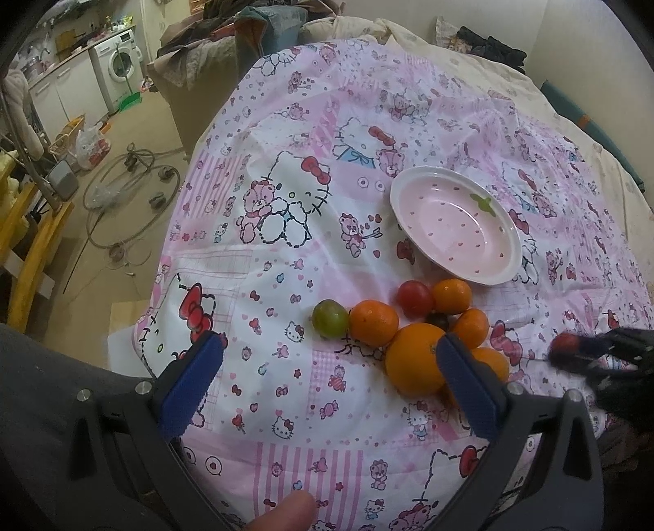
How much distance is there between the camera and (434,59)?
1.974ft

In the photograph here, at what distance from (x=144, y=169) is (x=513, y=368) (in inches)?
59.85

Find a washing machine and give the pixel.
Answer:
(119, 61)

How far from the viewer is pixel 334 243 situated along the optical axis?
25.6 centimetres

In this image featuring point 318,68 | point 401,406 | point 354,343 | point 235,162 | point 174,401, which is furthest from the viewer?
point 318,68

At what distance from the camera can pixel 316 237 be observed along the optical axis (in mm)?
257

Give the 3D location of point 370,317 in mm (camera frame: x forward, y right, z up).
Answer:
(200, 34, -45)

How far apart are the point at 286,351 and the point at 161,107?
6.821ft

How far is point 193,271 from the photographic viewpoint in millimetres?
232

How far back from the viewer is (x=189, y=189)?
0.29m

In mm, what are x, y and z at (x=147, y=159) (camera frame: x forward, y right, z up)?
(1019, -979, 559)

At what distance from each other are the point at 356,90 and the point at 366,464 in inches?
20.83

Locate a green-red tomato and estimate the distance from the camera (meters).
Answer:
(330, 319), 0.200 meters

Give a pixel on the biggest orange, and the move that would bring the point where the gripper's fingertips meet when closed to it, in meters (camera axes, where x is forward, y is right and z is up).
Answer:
(413, 360), offset (0.048, 0.067, -0.042)

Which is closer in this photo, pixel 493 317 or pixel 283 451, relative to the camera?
pixel 283 451

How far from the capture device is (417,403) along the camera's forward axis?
0.18 m

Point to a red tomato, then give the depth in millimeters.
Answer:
(415,298), 226 millimeters

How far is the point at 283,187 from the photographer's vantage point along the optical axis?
0.913 ft

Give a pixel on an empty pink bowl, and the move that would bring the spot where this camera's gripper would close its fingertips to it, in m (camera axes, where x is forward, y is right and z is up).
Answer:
(458, 225), offset (0.180, 0.178, 0.086)

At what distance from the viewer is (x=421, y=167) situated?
0.33 m

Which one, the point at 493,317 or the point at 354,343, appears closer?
the point at 354,343

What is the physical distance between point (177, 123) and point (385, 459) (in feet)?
3.40
